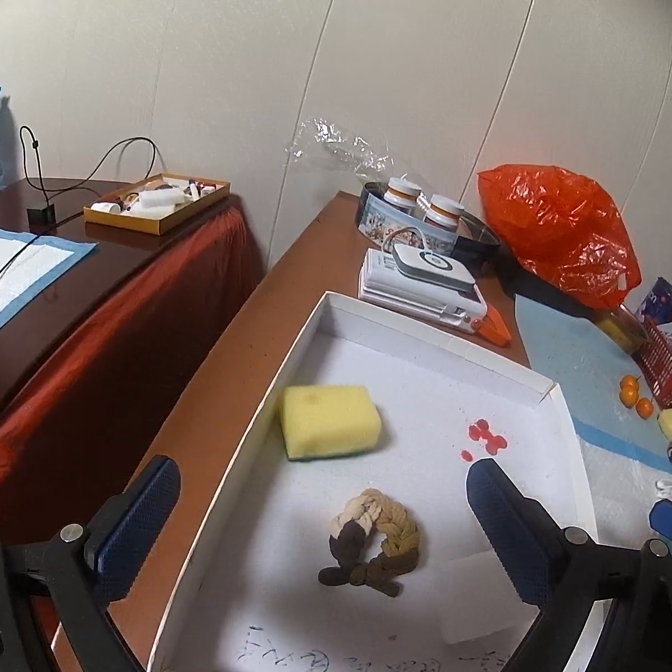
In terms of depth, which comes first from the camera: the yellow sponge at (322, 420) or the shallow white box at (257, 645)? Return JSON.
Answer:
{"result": "shallow white box"}
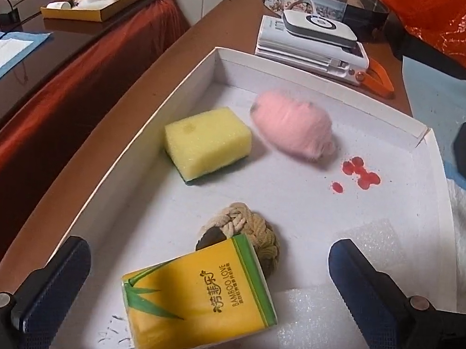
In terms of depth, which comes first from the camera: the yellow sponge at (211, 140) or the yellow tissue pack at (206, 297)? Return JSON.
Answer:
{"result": "yellow tissue pack"}
